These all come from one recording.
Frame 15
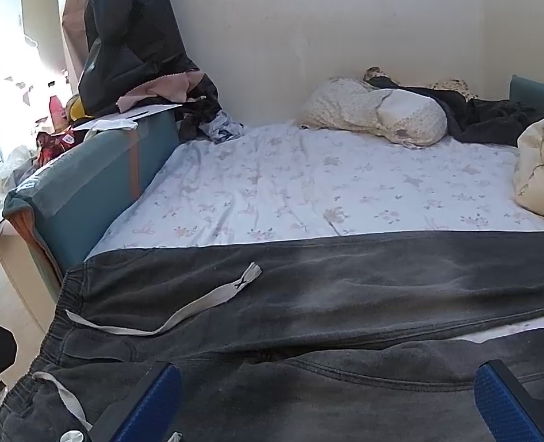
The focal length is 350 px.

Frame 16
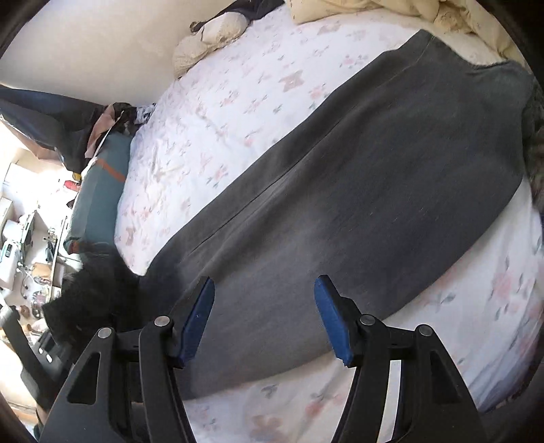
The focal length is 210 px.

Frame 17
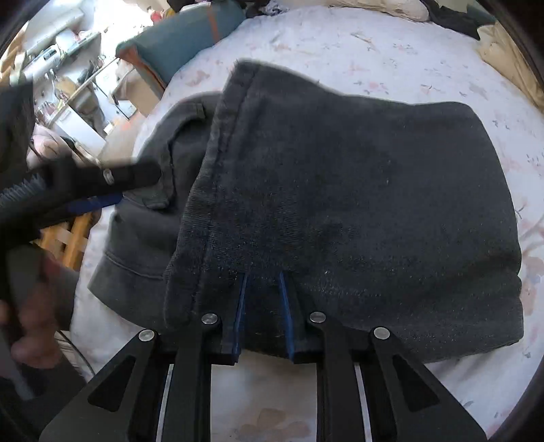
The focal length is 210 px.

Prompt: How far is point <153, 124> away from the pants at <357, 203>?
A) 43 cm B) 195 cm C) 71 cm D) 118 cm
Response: A)

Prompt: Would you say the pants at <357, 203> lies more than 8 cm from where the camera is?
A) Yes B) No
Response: A)

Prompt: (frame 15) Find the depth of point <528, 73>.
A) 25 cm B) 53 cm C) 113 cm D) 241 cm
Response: C)

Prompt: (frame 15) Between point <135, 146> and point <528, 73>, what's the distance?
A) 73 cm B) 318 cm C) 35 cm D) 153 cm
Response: D)

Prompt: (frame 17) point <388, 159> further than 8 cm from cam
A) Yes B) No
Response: A)

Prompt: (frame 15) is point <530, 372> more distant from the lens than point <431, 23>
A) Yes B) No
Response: B)

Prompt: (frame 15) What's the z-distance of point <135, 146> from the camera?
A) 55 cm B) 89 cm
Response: B)

